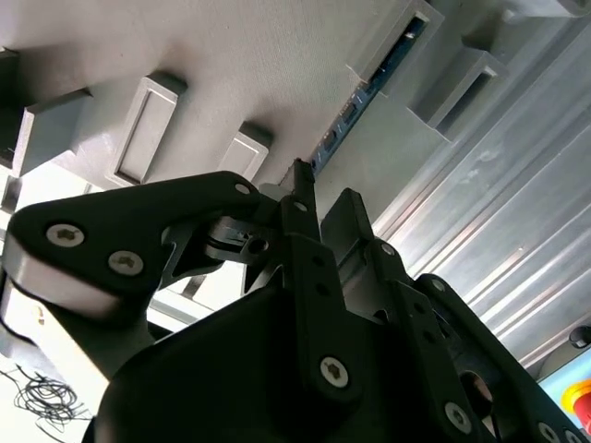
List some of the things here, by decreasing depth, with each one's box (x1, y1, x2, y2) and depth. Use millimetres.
1. black wire bundle: [0, 365, 90, 443]; 1502 mm
2. gray rectangular block: [107, 73, 187, 186]; 168 mm
3. blue metal strip: [310, 17, 427, 176]; 158 mm
4. gray rectangular block: [9, 90, 91, 177]; 157 mm
5. gray rectangular block: [347, 0, 444, 96]; 150 mm
6. gray rectangular block: [413, 47, 507, 136]; 147 mm

